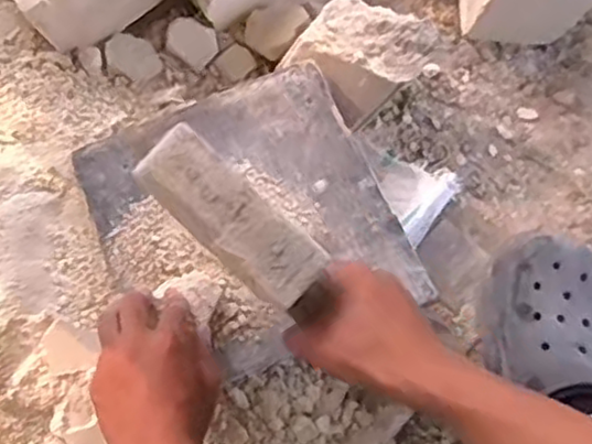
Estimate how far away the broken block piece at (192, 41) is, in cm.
76.9
